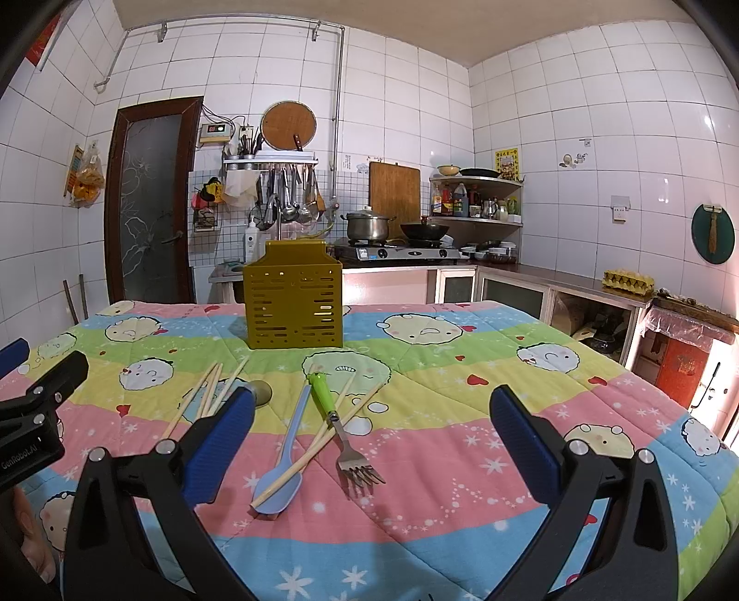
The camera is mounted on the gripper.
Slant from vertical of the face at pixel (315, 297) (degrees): 2
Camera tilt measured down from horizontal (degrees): 15
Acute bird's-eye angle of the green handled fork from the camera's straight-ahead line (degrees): 24
